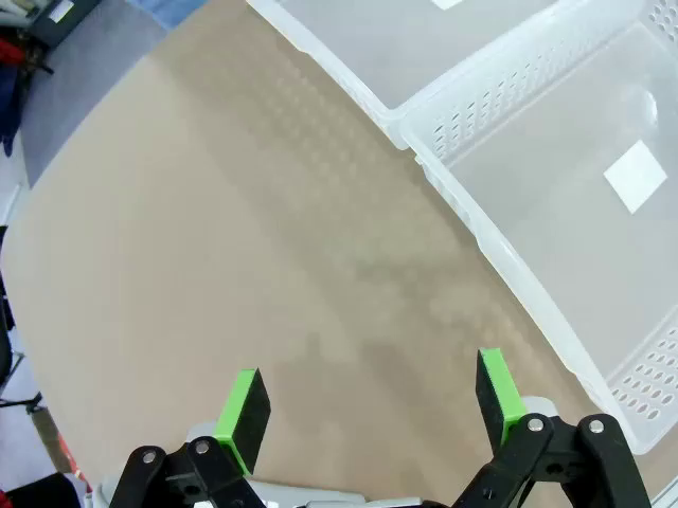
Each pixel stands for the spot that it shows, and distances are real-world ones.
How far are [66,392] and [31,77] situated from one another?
106.30 inches

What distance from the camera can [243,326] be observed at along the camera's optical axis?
0.265 metres

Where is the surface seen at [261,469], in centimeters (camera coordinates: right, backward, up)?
(-5.9, -25.2, -15.5)

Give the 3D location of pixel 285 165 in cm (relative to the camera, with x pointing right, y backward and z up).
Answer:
(-4.0, -27.0, 6.8)

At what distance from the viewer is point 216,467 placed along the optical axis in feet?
0.281

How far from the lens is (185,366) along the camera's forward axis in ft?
0.895

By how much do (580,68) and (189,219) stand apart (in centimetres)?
32.7

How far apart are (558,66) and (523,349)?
19.9cm

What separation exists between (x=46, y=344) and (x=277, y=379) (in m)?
0.272

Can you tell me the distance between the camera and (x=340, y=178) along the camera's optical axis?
260 millimetres

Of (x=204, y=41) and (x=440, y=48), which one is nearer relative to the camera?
(x=440, y=48)

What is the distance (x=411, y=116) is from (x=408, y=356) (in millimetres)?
146

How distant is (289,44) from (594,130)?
0.807 ft

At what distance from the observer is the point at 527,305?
0.526 ft

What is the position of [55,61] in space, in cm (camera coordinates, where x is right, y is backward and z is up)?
(-179.9, -169.9, 125.2)

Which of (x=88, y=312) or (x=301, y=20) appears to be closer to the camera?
(x=301, y=20)

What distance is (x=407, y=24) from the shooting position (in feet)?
0.849

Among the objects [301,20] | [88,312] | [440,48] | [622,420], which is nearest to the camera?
[622,420]

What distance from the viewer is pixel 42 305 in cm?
31.8

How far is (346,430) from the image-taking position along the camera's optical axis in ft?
0.795

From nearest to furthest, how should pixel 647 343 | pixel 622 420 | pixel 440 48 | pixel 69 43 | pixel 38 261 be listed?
pixel 622 420, pixel 647 343, pixel 440 48, pixel 38 261, pixel 69 43

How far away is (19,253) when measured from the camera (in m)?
0.337
